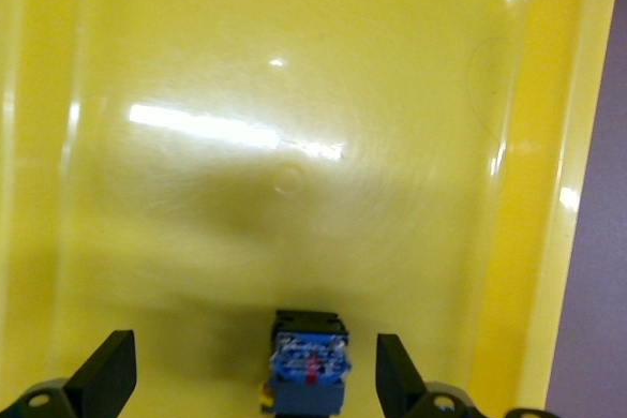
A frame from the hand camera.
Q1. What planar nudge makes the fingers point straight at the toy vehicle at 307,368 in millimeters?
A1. 20 mm right, 20 mm down.

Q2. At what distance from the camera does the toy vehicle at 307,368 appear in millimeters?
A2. ~185 mm.

